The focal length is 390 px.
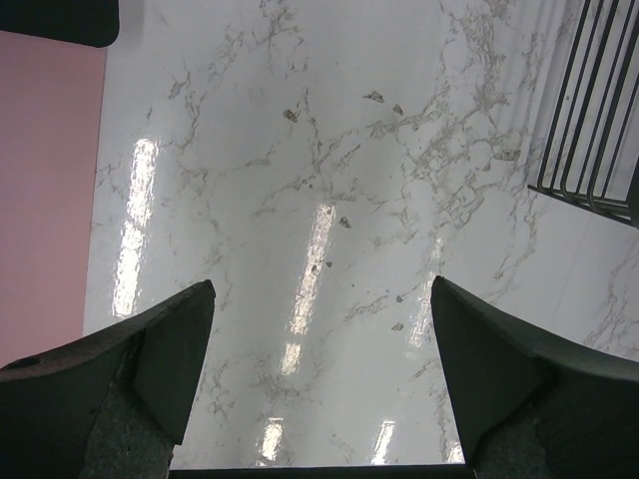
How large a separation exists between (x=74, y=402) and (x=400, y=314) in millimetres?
283

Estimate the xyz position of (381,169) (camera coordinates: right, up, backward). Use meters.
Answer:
(0.042, 0.053, -0.290)

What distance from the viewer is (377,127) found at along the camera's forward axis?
281 millimetres

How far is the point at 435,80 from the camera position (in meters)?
0.28

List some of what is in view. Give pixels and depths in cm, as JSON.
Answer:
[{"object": "table", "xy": [300, 150], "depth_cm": 26.9}]

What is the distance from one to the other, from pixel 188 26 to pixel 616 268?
0.43 meters

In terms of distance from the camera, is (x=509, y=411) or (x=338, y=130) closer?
(x=509, y=411)

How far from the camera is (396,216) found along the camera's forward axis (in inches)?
11.92

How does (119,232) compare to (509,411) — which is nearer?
(509,411)

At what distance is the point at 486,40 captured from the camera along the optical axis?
0.948 feet

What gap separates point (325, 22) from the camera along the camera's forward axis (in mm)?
254

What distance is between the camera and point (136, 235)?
0.25 meters

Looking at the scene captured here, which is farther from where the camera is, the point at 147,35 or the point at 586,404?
the point at 147,35

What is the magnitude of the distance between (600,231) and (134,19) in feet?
1.37

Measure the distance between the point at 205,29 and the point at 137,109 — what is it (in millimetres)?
63

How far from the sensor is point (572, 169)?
34.1 centimetres

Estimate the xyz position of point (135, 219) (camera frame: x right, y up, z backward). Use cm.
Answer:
(-12.2, 1.4, -24.9)

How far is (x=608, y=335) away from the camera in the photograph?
0.41m
